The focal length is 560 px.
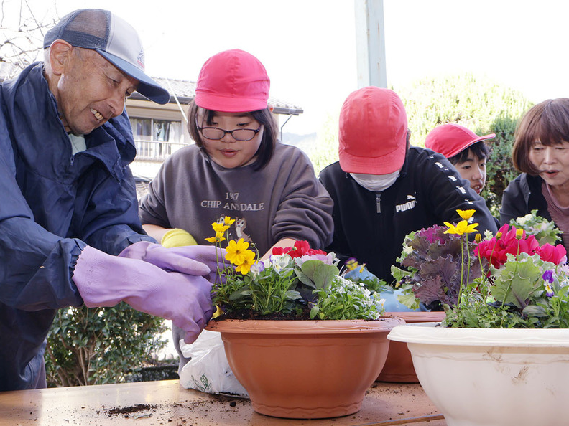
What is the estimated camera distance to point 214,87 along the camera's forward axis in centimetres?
173

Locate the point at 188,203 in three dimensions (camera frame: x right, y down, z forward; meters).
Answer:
(-0.32, -0.03, 1.85)

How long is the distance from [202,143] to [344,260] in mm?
627

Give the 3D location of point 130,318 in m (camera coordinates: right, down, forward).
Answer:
(-1.07, 0.74, 3.87)

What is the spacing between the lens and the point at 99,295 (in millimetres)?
1060

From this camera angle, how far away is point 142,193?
6.54 meters

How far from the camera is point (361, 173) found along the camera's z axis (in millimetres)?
2008

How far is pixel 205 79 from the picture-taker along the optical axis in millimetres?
1749

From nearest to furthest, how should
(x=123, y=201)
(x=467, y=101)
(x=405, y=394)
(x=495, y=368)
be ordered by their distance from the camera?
(x=495, y=368) < (x=405, y=394) < (x=123, y=201) < (x=467, y=101)

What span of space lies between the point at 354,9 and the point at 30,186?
254 cm

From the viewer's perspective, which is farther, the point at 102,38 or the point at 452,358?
the point at 102,38

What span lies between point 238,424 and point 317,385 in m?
0.16

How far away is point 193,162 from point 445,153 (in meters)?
1.63

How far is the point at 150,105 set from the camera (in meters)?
12.9

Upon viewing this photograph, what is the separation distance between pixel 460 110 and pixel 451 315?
19.4ft

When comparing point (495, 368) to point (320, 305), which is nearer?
point (495, 368)

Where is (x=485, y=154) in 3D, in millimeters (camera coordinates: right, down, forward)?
(1121, -327, 3100)

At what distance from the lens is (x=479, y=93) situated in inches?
249

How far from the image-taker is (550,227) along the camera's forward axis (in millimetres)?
1962

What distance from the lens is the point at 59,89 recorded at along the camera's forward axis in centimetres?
131

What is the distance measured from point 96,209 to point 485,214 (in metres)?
1.29

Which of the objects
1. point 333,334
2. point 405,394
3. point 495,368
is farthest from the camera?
point 405,394

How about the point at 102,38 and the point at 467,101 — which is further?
the point at 467,101
